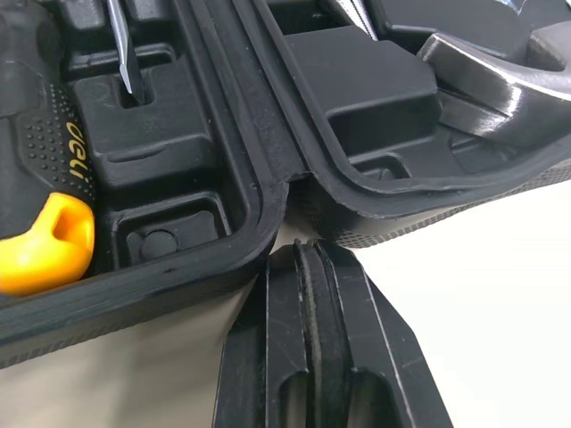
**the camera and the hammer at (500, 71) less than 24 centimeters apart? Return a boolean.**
true

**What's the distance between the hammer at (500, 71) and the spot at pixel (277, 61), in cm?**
About 6.3 centimeters, straight-line.

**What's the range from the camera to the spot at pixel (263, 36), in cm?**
That's 9.4 centimeters.

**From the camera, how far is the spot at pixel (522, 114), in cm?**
I'd estimate 10.1 centimeters.

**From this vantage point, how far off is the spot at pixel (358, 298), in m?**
I'd estimate 0.066 meters.

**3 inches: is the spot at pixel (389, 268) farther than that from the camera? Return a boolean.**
true

